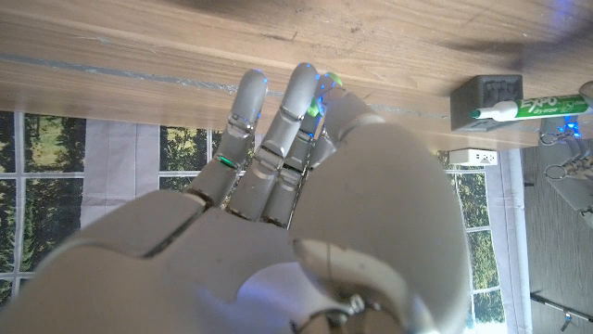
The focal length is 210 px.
Input: What is the depth value of the surface at [314, 28]?
Output: approximately 7.4 inches
Input: Please report the distance between the lens and the surface at [496, 157].
Output: approximately 28.2 inches
Input: The surface at [303, 34] — depth?
Output: approximately 7.7 inches
Input: The surface at [503, 136] and the surface at [314, 28]: distance?
Output: approximately 24.9 inches
Input: So how far away from us is the surface at [390, 92] in this picture?
Output: approximately 12.1 inches
Input: How far off is the surface at [121, 20] from whoever took this picture?
Output: approximately 7.2 inches
